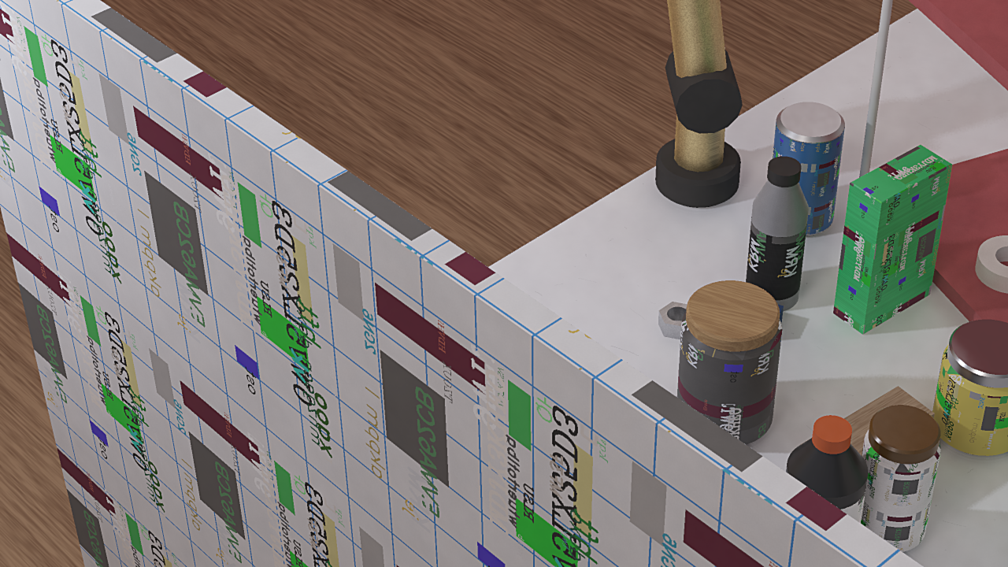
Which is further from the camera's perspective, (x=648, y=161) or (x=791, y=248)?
(x=648, y=161)

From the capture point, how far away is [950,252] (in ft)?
6.103

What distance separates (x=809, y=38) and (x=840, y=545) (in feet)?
8.996

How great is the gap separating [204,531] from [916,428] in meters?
0.566

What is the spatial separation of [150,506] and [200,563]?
2.52 inches

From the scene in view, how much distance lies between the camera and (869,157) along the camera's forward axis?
1.904 m

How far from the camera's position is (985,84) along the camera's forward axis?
82.85 inches

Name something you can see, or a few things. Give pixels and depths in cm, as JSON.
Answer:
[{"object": "can", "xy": [816, 154], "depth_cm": 183.9}, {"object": "nut", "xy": [669, 319], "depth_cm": 179.2}]

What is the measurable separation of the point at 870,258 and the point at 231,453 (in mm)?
686

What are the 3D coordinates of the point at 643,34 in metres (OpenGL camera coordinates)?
(0.256, 0.456, -3.511)

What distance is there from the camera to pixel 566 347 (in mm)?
938

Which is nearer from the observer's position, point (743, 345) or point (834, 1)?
point (743, 345)

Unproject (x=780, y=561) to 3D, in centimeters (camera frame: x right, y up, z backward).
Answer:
(12.5, -12.6, -87.3)

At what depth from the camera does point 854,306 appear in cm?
178.8

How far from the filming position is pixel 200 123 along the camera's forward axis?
3.654 ft

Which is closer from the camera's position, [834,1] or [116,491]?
[116,491]

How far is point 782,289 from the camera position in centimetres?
180.5

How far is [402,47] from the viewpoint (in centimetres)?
348.9
